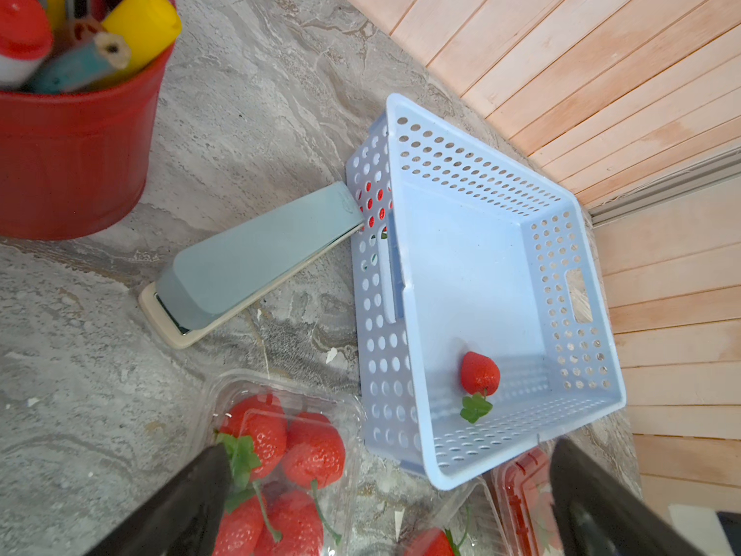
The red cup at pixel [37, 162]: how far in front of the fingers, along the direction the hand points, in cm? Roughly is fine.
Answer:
6cm
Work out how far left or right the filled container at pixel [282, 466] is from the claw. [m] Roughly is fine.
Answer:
Left by 0.06m
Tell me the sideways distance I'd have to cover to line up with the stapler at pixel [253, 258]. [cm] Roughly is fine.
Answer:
Left by 7cm
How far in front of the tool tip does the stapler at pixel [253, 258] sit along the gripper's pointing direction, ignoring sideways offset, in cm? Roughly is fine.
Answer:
9cm
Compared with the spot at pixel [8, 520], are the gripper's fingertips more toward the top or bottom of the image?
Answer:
Top
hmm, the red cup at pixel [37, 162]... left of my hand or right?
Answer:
Left
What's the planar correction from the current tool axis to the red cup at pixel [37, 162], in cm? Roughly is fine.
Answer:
Left by 12cm, up by 7cm
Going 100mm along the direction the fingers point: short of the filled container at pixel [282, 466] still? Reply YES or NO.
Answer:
NO
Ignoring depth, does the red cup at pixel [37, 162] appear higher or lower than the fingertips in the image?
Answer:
Higher
